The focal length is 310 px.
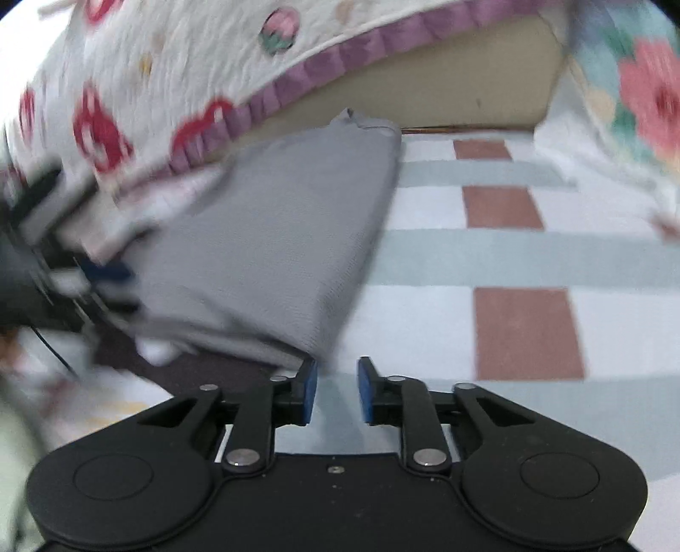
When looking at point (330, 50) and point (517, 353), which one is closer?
point (517, 353)

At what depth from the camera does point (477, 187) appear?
27.9 centimetres

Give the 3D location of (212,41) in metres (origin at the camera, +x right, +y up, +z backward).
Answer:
(-0.193, 0.398, -0.349)

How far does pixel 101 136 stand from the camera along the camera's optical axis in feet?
1.707

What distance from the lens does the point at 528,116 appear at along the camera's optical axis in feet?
1.100

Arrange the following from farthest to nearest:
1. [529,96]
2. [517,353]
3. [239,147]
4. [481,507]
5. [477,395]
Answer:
[239,147], [529,96], [517,353], [477,395], [481,507]

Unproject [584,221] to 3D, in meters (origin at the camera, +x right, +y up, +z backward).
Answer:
(0.222, 0.066, -0.212)

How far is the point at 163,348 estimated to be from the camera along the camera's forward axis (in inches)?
9.25

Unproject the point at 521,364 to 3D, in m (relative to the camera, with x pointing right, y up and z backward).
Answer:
(0.105, -0.039, -0.153)

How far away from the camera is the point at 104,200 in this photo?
57.7 centimetres

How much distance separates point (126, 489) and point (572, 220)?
1.051 ft

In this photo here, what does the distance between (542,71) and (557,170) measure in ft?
0.552

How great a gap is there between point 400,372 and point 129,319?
0.248 meters

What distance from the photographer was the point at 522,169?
0.286m

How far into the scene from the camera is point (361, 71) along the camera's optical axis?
0.352m

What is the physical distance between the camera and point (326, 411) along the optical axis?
167mm

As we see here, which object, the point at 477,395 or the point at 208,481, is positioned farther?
the point at 477,395

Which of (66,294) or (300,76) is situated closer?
(66,294)

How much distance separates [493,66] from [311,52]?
249 mm

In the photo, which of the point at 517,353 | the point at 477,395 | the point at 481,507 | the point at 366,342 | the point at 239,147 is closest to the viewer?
the point at 481,507

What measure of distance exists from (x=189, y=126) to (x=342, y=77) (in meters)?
0.299

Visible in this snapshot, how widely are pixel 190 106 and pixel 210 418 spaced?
1.863 ft

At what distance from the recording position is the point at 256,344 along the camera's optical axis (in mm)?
200
